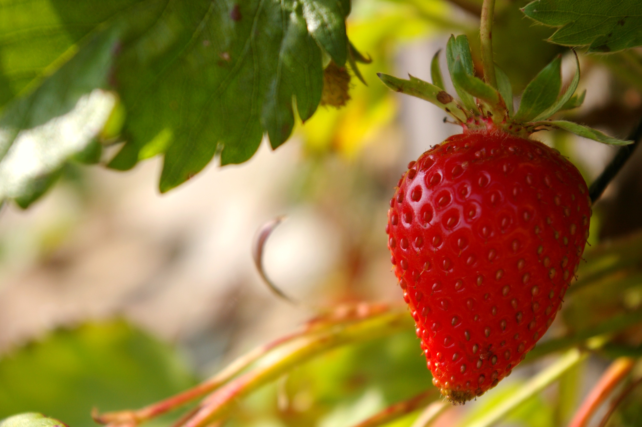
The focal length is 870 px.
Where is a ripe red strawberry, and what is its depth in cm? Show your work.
Pixel: (486, 223)
Edge pixels: (469, 398), (502, 72)
Size in the image = √((502 - 469)² + (398 - 72)²) = 328 px
True size ≈ 4.2 cm
Distance = focal length · true size / size in the image = 870 · 4.2 / 328 = 11.1 cm
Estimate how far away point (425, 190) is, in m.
0.113
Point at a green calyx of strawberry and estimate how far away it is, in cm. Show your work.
Pixel: (499, 99)
Edge pixels: (379, 74), (632, 141)
Size in the image = √((632 - 379)² + (141 - 74)²) = 262 px
True size ≈ 3.3 cm
Distance = focal length · true size / size in the image = 870 · 3.3 / 262 = 11.0 cm
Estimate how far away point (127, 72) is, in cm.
11.5
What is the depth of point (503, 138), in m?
0.112
